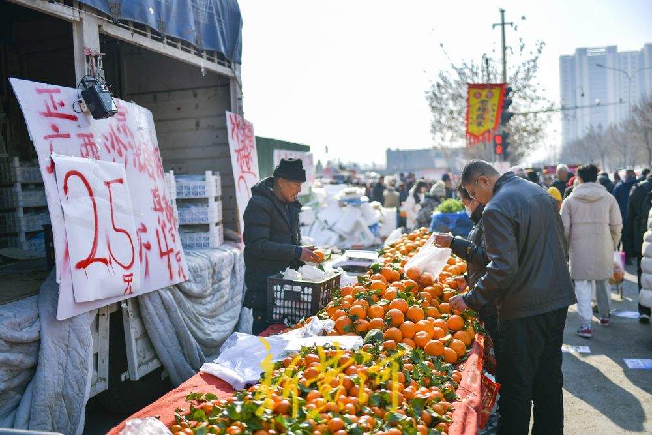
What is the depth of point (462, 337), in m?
3.730
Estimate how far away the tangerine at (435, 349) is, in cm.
343.9
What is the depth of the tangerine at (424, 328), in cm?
361.9
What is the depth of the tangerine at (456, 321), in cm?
388.3
